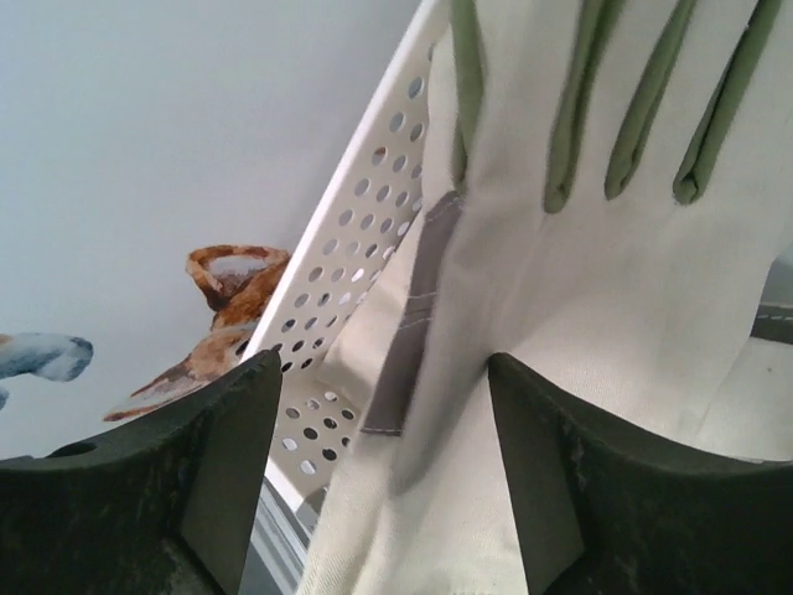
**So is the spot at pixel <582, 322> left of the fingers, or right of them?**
right

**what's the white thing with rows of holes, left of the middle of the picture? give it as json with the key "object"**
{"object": "perforated white basket"}

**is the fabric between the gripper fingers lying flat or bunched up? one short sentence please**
it's bunched up into a fold between the fingers.

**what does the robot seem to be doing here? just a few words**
handling a cream fabric item

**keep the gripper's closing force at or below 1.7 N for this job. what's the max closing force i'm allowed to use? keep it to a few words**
1.7 N

